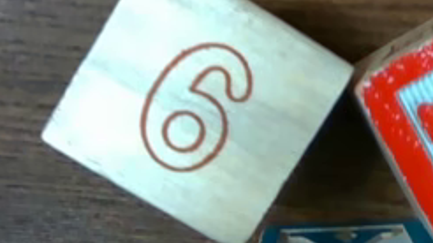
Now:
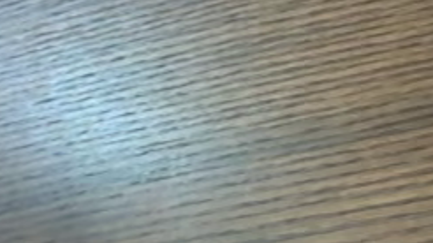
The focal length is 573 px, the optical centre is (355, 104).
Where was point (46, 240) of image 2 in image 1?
out of view
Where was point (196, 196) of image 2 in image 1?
out of view
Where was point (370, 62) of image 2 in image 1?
out of view
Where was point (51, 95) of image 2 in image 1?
out of view
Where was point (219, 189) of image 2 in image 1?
out of view
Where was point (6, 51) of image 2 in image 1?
out of view
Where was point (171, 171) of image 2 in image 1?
out of view
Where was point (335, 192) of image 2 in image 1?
out of view
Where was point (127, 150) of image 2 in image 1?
out of view
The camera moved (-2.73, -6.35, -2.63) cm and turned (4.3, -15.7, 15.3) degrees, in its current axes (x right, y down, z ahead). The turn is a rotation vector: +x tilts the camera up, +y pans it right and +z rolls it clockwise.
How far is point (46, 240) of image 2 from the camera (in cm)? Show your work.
In image 1: out of view, so can't triangulate
Estimated depth ≈ 15.1 cm
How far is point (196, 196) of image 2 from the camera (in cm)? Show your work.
In image 1: out of view, so can't triangulate
Estimated depth ≈ 14.3 cm
